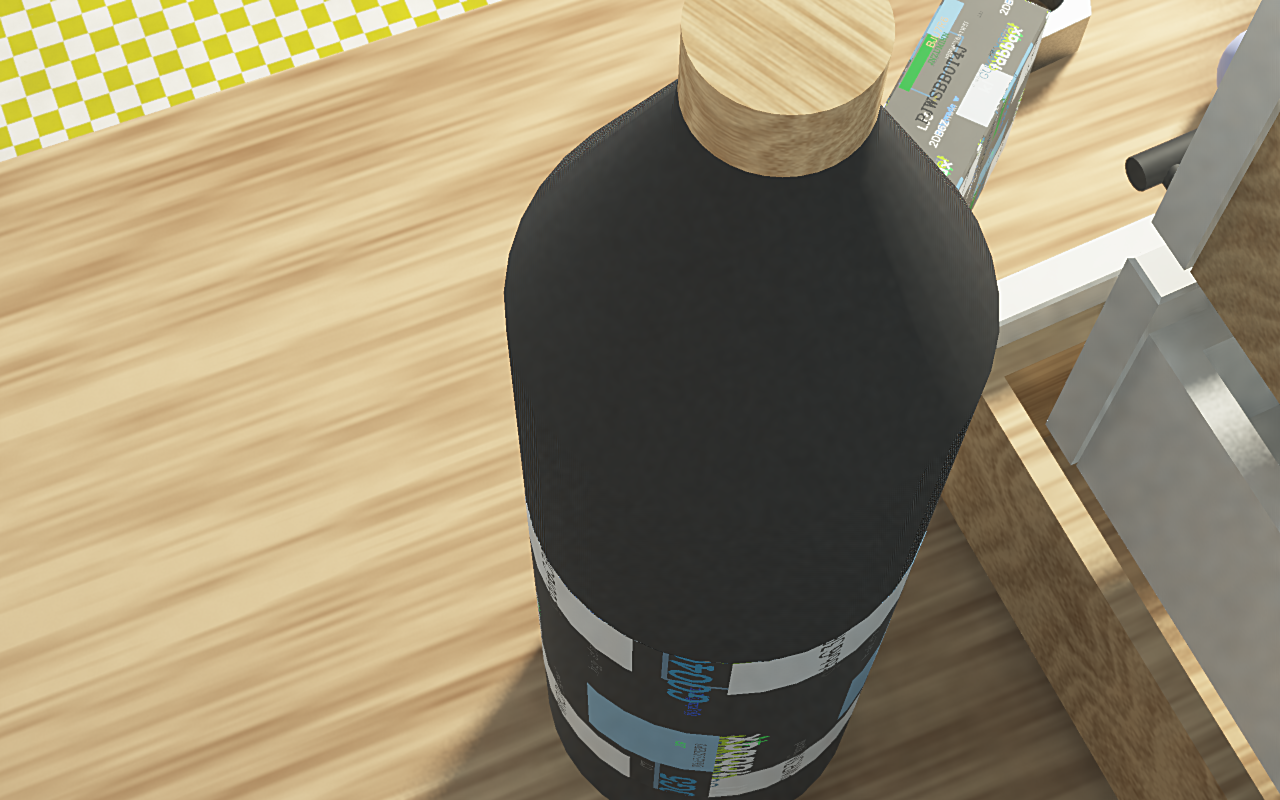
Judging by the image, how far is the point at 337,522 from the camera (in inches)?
22.23

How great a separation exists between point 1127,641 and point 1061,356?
80mm

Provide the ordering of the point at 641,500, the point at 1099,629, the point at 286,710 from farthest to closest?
the point at 286,710
the point at 1099,629
the point at 641,500

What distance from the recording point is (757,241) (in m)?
0.28

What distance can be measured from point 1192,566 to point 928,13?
0.28 metres

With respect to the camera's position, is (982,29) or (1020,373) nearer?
(1020,373)

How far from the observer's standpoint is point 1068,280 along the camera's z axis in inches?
19.42

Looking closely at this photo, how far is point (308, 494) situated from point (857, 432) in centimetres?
29.4

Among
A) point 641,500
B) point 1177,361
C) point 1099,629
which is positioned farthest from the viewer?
point 1099,629

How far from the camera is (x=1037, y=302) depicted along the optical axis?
490mm

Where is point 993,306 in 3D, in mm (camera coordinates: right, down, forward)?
(62, -16, 331)

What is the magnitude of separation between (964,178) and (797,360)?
0.831 ft

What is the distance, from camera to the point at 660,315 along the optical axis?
0.975 feet

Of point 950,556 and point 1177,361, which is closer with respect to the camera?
point 1177,361

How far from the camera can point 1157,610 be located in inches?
21.29

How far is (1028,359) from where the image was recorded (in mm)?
500

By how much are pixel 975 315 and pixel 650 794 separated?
8.65 inches

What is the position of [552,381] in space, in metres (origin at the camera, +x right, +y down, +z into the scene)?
(-0.015, -0.003, 0.320)

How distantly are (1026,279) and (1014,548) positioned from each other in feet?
0.25

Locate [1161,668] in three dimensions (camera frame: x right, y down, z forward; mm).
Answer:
(128, 66, 464)

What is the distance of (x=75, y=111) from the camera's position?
1.48 metres

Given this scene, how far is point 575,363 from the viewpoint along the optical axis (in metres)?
0.31

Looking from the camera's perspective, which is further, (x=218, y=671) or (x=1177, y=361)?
(x=218, y=671)
